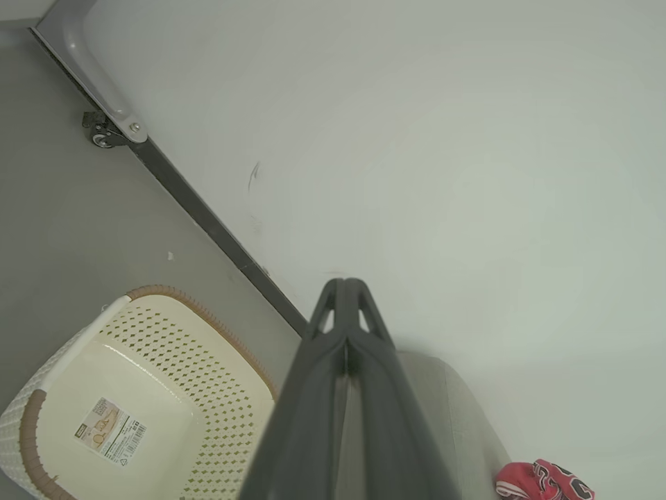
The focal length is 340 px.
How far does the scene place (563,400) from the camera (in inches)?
32.45

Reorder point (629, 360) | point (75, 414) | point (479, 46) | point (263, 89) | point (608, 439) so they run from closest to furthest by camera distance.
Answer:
1. point (75, 414)
2. point (479, 46)
3. point (263, 89)
4. point (629, 360)
5. point (608, 439)

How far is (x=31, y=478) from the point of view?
235mm

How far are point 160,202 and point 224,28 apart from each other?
0.309m

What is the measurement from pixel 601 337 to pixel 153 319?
0.861 m

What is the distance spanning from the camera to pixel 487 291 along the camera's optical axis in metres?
0.674

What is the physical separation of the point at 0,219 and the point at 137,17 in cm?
33.2

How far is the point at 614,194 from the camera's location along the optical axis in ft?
1.721

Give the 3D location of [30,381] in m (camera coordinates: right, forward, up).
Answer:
(-0.302, 0.335, -0.131)

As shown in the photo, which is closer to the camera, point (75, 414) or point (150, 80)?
point (75, 414)

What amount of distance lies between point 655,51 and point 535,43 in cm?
15.9

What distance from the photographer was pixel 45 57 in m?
0.530

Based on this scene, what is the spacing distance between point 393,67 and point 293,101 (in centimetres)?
15.8

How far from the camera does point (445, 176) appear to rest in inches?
22.22

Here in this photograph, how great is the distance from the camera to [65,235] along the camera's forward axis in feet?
1.531

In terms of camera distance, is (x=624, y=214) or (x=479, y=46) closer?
(x=479, y=46)

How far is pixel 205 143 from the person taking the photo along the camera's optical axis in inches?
23.47

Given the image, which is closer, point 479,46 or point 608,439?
point 479,46

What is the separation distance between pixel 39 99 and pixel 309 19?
0.405m

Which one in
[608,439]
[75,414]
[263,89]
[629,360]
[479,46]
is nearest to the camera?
[75,414]

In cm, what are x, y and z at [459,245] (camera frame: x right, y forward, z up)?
(24.2, 63.0, 0.8)

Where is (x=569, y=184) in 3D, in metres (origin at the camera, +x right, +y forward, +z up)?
(0.390, 0.532, 0.108)

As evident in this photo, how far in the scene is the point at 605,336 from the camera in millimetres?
684
